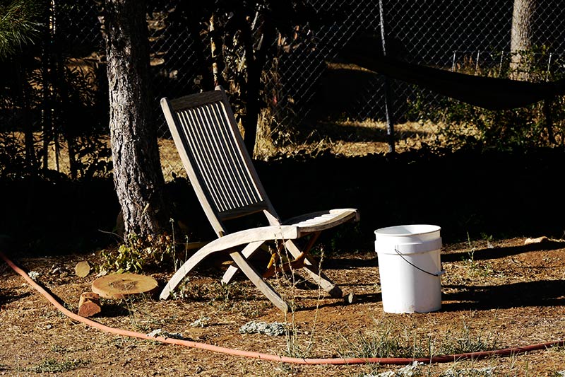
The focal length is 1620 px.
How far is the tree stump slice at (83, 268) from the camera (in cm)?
1065.6
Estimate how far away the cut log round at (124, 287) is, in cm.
956.2
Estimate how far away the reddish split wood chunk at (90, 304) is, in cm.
900.8
